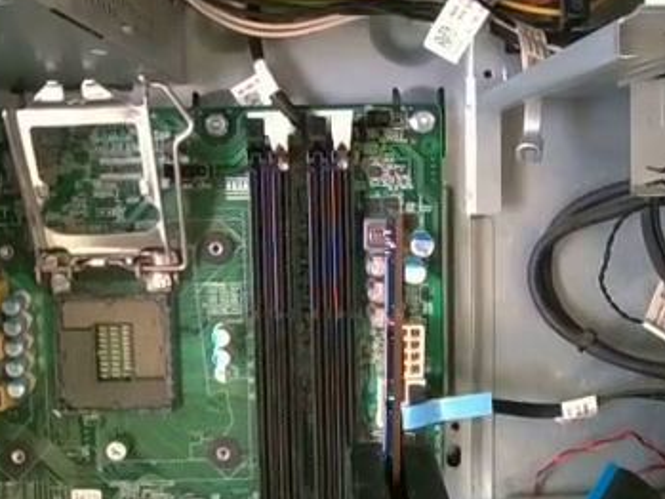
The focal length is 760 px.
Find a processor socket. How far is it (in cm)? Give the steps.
Pixel: (113, 343)
Opposite edges: (58, 352), (170, 352)
Size in the image = 170 - 58 = 112 px
Physical size ≈ 4.0 cm
Depth = focal length * physical size / size in the image = 760 * 4.0 / 112 = 27.1 cm
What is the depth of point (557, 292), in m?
0.284
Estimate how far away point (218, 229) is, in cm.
26.6
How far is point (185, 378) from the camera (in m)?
0.271
